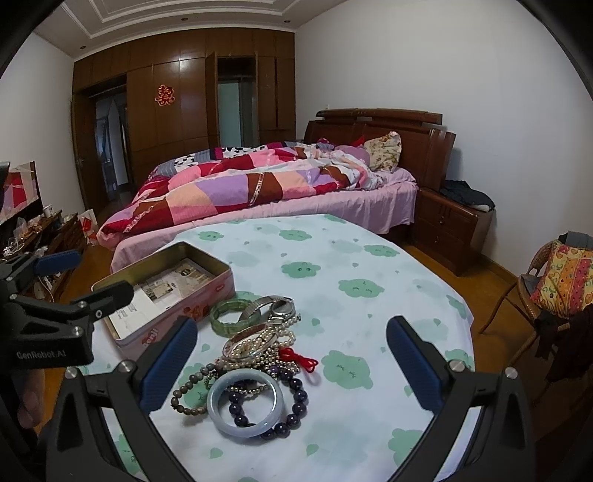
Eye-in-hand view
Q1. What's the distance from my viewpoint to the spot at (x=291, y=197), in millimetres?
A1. 1145 mm

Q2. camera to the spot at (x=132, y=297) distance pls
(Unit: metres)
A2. 0.130 m

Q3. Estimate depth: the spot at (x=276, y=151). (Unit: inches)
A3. 57.2 in

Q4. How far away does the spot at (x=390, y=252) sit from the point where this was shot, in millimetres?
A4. 408 mm

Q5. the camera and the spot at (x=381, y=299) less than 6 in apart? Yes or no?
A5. no

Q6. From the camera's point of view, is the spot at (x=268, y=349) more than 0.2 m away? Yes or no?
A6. yes

